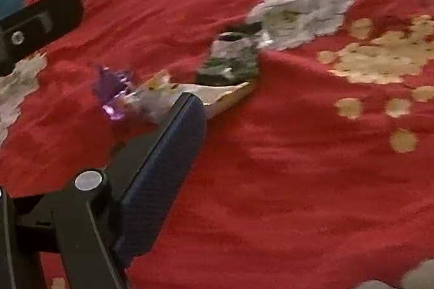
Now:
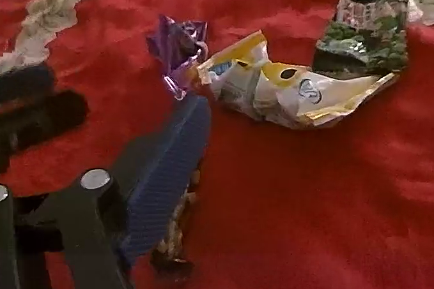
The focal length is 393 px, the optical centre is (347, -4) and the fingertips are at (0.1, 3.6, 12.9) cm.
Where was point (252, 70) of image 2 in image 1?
[157, 91]
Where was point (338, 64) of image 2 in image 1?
[212, 81]
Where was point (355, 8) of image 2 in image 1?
[226, 45]
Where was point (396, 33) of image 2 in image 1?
[250, 57]
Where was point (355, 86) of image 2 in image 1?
[221, 93]
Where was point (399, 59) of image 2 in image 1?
[252, 72]
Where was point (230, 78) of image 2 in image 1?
[145, 99]
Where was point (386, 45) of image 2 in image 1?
[243, 65]
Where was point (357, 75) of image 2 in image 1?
[224, 87]
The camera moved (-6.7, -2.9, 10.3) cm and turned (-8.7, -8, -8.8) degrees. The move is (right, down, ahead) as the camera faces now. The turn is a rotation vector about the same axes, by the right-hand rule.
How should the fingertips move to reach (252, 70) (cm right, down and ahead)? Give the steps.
In image 1: (157, 91)
Lens distortion: too large to triangulate
Estimated depth ≈ 20.4 cm
Right of the camera ≈ -5.1 cm
Down from the camera ≈ 4.0 cm
Offset = (right, down, depth) - fingertips = (-5.1, 4.0, 20.4) - (0.1, 3.6, 12.9) = (-5.2, 0.4, 7.5) cm
Between the fingers? no
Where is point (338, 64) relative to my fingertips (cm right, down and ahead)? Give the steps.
In image 1: (212, 81)
Lens distortion: too large to triangulate
Estimated depth ≈ 21.3 cm
Right of the camera = (x - centre x) × depth / focal length = (338 - 347) × 21.3 / 393 = -0.5 cm
Down from the camera = (y - centre y) × depth / focal length = (64 - (-4)) × 21.3 / 393 = 3.7 cm
Offset = (right, down, depth) - fingertips = (-0.5, 3.7, 21.3) - (0.1, 3.6, 12.9) = (-0.6, 0.1, 8.4) cm
Between the fingers? no
